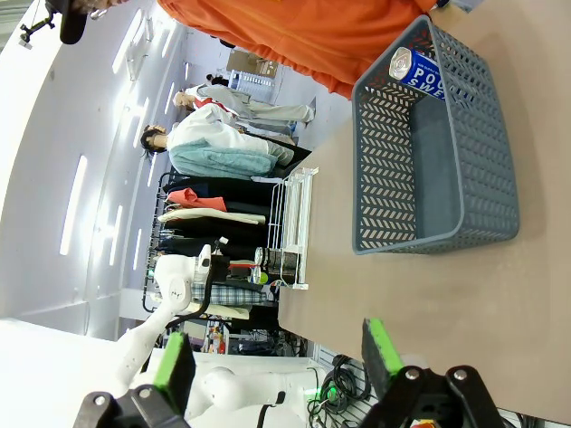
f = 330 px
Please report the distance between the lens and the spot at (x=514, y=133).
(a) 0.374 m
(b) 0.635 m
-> a
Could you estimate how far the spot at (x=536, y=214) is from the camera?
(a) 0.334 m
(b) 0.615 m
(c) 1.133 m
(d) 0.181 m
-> a
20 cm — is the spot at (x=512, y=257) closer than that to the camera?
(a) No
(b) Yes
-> a
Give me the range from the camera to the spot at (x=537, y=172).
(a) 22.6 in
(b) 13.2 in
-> b
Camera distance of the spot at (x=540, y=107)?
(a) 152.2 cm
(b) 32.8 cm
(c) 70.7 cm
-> b
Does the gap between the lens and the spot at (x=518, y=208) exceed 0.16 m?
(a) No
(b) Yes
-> b
